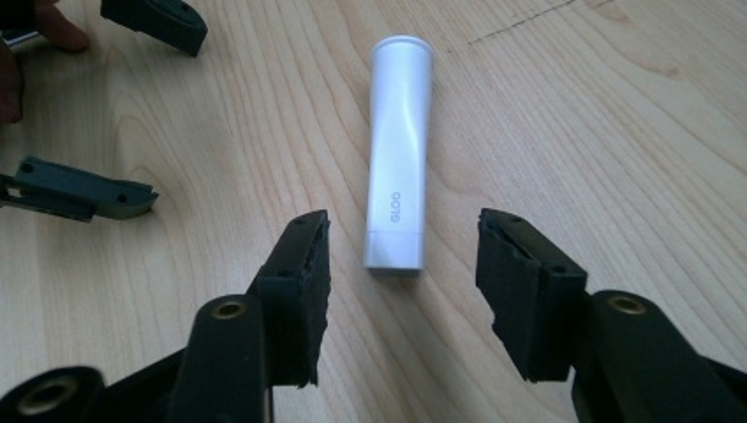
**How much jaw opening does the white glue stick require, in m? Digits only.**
0.018

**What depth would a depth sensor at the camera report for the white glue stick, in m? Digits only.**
0.144

